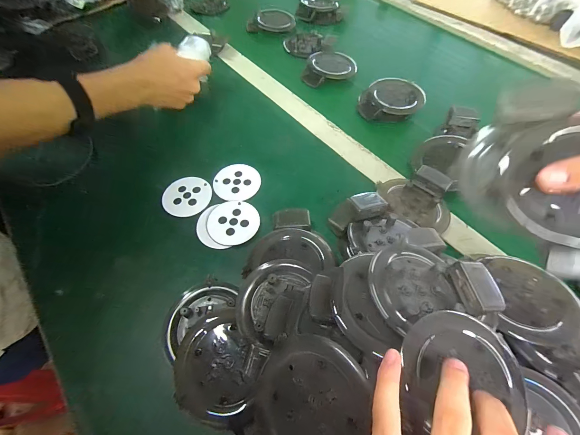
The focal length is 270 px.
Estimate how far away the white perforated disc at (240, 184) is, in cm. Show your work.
Edges: (212, 182), (261, 182)
Actual size: about 6.6 cm
Size in pixels = 261 - 212 = 49 px
Distance = focal length * actual size / size in pixels = 270 * 6.6 / 49 = 36.4 cm
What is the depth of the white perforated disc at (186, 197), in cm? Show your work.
Edges: (161, 196), (212, 196)
Actual size: about 6.5 cm
Size in pixels = 212 - 161 = 51 px
Distance = focal length * actual size / size in pixels = 270 * 6.5 / 51 = 34.4 cm
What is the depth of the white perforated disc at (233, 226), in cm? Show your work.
Edges: (206, 223), (260, 223)
Actual size: about 6.5 cm
Size in pixels = 260 - 206 = 54 px
Distance = focal length * actual size / size in pixels = 270 * 6.5 / 54 = 32.5 cm
